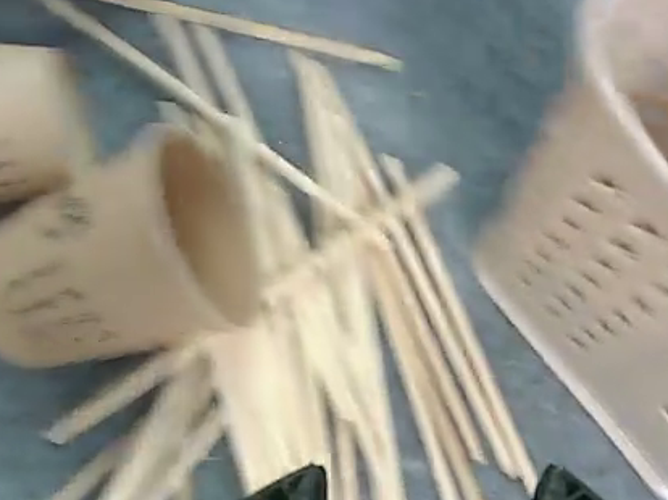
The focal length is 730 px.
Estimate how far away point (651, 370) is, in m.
0.236
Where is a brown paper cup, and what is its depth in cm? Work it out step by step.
Location: (125, 262)
Endpoints: (83, 175), (134, 350)
Size in pixels = sqrt((134 - 83)^2 + (350 - 175)^2) = 182 px
Actual size ≈ 6.1 cm
Distance from the camera = focal length * actual size / size in pixels = 730 * 6.1 / 182 = 24.5 cm
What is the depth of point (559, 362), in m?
0.301
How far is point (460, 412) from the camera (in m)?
0.299
